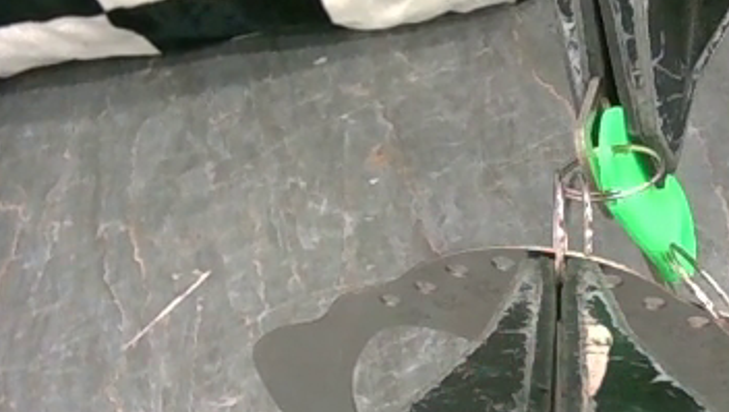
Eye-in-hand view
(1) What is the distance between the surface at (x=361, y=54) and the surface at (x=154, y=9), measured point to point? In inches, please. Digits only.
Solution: 6.0
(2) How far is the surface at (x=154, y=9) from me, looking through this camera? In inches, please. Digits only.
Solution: 27.4
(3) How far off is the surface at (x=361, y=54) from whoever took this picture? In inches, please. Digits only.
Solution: 28.5
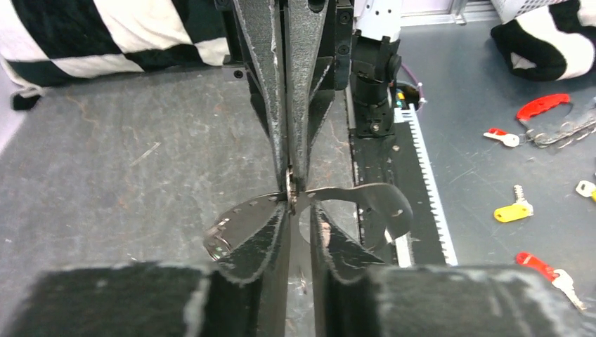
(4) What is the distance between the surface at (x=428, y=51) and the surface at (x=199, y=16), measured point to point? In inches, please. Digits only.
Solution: 19.6
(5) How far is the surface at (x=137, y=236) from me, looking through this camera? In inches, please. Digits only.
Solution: 19.1
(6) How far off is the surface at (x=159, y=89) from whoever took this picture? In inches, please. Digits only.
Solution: 27.0
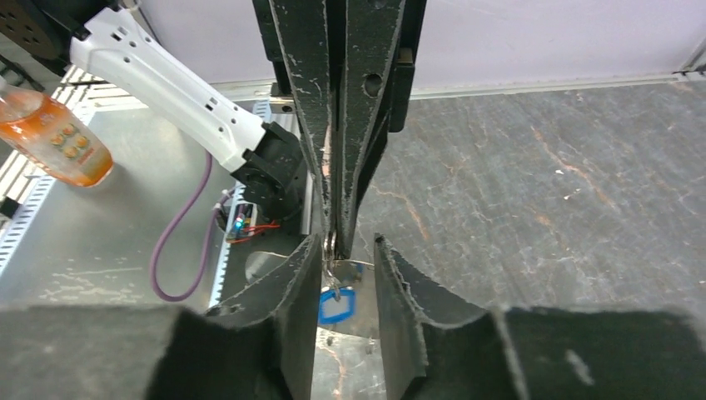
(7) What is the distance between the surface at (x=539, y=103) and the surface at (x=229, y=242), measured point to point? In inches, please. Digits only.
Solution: 22.4
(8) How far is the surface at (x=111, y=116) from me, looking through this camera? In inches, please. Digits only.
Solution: 28.1
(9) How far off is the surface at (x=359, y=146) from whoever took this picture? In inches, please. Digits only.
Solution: 6.1
